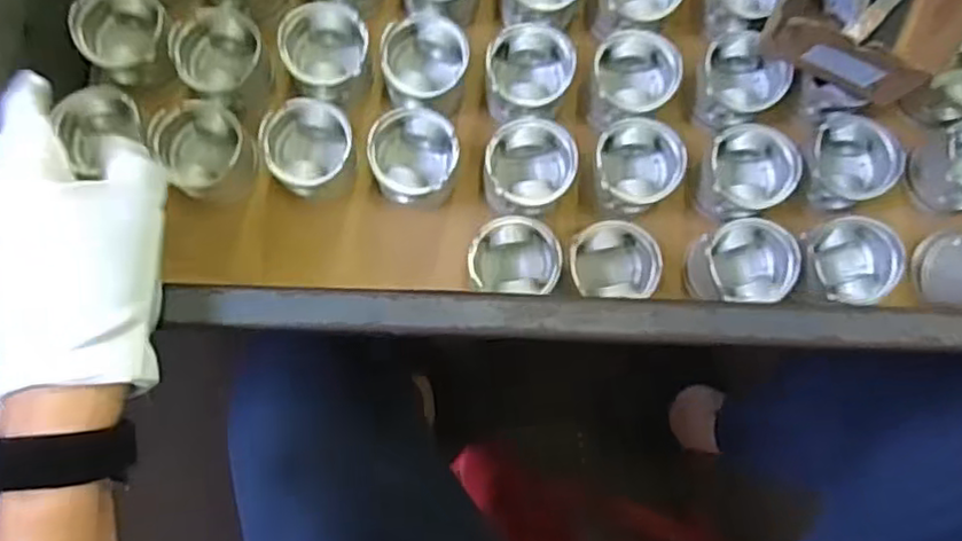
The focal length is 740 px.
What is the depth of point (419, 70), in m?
0.778
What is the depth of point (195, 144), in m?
0.755
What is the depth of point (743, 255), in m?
0.755
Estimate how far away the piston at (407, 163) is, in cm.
80.1
